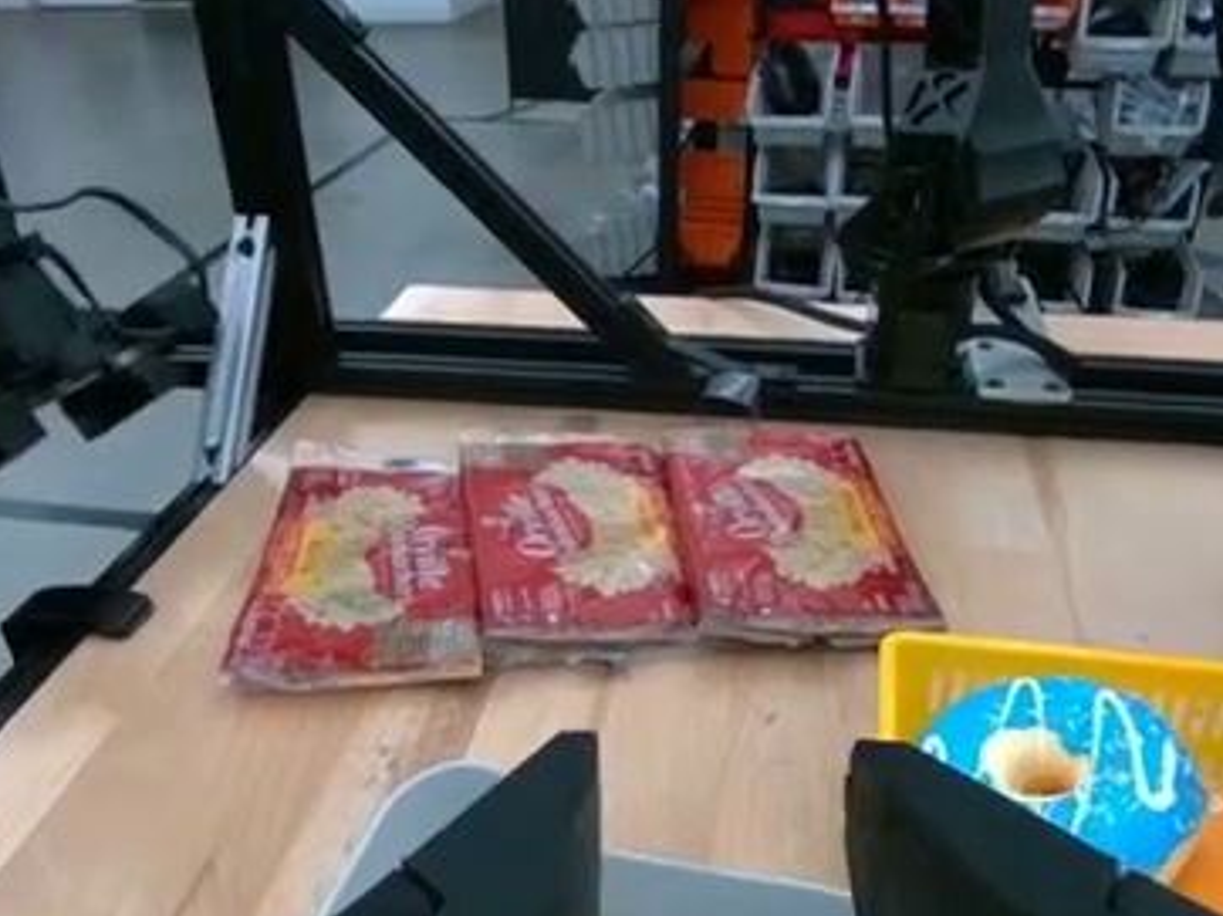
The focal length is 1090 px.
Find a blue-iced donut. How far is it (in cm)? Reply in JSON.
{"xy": [1055, 738], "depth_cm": 32.0}
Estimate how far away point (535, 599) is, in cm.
45.2
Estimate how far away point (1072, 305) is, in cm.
210.6
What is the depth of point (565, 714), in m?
0.420
